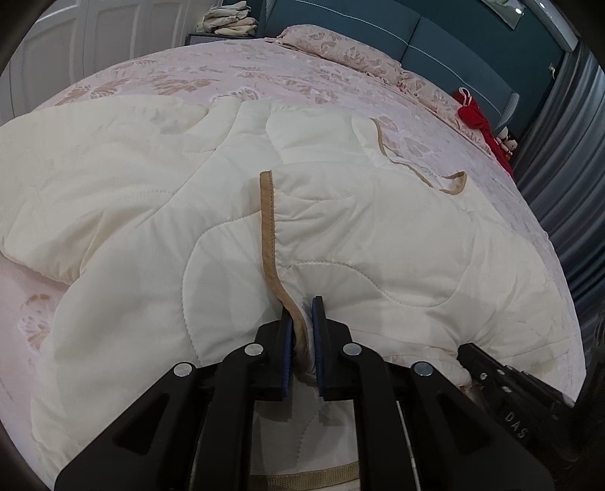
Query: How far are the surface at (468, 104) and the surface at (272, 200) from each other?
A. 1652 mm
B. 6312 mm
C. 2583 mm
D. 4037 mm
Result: A. 1652 mm
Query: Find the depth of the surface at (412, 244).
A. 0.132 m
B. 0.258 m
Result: A. 0.132 m
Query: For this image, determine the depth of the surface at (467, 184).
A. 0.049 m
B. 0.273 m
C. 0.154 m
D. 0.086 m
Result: B. 0.273 m
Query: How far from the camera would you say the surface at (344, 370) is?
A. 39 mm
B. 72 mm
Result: B. 72 mm
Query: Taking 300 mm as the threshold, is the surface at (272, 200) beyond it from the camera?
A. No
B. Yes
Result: A. No
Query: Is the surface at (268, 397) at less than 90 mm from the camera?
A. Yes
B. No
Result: A. Yes
